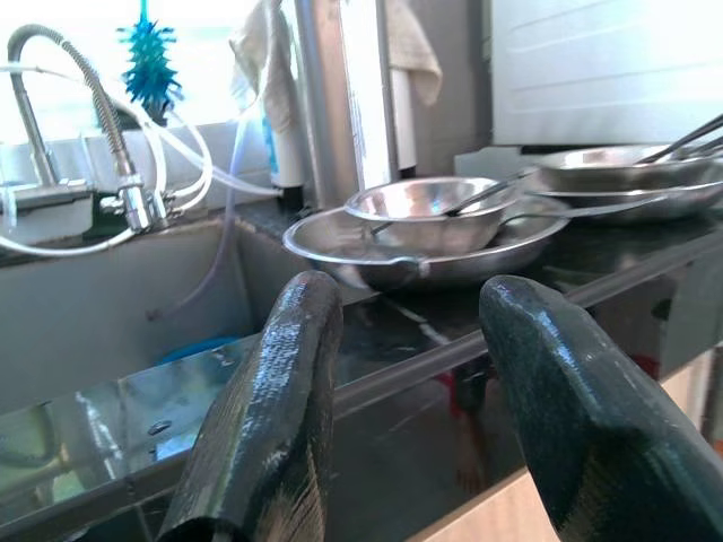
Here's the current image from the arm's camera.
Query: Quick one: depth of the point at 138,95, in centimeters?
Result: Estimated at 46.1 centimeters.
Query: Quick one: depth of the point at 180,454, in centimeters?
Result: Estimated at 16.4 centimeters.
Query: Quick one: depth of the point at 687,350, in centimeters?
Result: Estimated at 35.3 centimeters.
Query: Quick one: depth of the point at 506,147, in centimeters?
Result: Estimated at 70.0 centimeters.
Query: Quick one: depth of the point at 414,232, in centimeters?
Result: Estimated at 29.6 centimeters.
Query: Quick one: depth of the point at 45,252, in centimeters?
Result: Estimated at 51.8 centimeters.
